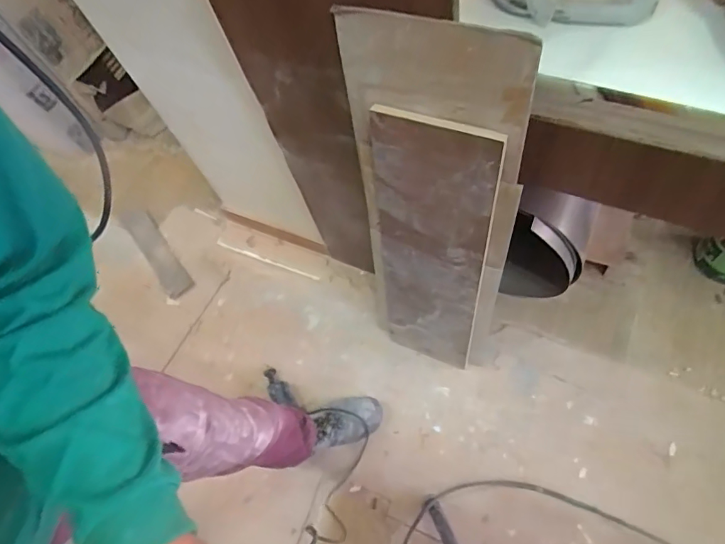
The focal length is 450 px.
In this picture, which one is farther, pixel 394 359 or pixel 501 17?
pixel 394 359

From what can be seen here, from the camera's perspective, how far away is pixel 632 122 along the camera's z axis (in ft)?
1.956

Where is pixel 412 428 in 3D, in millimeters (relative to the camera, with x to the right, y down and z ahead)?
(135, 416, 1188)

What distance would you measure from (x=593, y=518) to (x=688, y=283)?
76.1 cm

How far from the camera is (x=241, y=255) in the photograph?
1.592m

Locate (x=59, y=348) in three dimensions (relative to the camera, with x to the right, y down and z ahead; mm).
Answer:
(-201, 52, 326)

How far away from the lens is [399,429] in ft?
3.931

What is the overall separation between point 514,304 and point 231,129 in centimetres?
89.1

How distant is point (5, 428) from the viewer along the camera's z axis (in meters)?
0.311

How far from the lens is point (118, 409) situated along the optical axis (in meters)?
0.332

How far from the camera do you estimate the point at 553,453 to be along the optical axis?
43.12 inches

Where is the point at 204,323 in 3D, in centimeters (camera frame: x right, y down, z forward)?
(-48.6, 16.3, 147.4)

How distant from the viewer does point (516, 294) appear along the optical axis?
129.1 cm

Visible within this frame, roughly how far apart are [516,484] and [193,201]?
5.655ft

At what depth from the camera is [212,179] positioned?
1428 mm

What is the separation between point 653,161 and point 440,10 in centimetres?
38.3

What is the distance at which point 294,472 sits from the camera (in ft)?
3.884

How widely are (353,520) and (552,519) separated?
19.03 inches

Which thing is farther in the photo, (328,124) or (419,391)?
(419,391)

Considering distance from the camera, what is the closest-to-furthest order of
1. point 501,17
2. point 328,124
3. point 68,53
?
point 501,17
point 328,124
point 68,53

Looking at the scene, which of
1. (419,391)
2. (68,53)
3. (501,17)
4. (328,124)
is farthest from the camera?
(68,53)

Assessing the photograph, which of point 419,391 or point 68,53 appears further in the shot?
point 68,53

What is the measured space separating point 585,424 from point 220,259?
4.089 ft
